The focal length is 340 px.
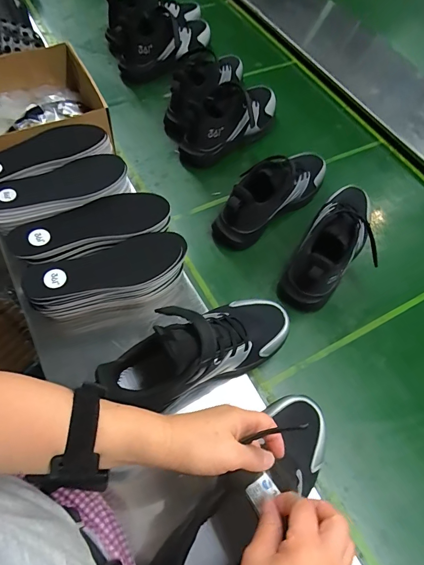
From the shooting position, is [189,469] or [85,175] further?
[85,175]

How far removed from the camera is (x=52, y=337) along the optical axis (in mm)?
520

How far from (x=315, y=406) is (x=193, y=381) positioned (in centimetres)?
15.0

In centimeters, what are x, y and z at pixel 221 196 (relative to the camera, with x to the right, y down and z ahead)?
(1.8, -16.3, 65.5)

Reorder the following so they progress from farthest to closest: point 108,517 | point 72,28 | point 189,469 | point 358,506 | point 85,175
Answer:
point 72,28 > point 85,175 > point 358,506 > point 108,517 > point 189,469

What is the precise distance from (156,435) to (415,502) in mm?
377

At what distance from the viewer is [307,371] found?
20.05 inches

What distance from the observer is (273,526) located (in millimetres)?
271

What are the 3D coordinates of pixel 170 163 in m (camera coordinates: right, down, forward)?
(-0.084, -0.241, 0.696)

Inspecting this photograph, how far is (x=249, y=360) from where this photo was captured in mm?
442

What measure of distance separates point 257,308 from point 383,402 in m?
0.23

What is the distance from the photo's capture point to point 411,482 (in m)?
0.45

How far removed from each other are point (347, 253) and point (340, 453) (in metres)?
0.28

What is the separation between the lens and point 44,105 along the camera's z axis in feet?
2.13

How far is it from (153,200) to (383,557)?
545 mm

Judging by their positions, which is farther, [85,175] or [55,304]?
[85,175]

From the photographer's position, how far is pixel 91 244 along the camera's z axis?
0.49 meters

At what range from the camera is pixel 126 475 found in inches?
20.40

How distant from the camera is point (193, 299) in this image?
535mm

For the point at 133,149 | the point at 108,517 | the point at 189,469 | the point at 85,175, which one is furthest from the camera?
the point at 133,149

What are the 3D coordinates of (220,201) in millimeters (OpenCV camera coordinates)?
(16, -152, 648)

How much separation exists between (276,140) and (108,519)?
70.3 centimetres

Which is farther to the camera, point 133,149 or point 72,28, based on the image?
point 72,28
